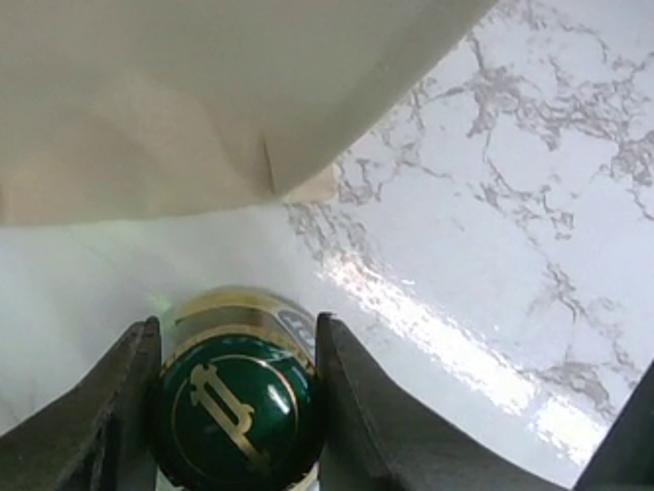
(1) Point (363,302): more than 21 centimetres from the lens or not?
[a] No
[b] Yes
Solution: b
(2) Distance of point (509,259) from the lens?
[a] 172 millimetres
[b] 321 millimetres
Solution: b
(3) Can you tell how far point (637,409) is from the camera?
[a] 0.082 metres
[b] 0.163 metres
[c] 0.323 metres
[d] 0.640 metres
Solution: c
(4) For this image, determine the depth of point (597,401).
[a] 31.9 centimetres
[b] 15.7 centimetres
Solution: a
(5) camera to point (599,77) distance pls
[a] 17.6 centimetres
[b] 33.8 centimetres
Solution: b
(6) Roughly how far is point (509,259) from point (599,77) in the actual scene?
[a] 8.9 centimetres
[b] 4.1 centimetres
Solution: a
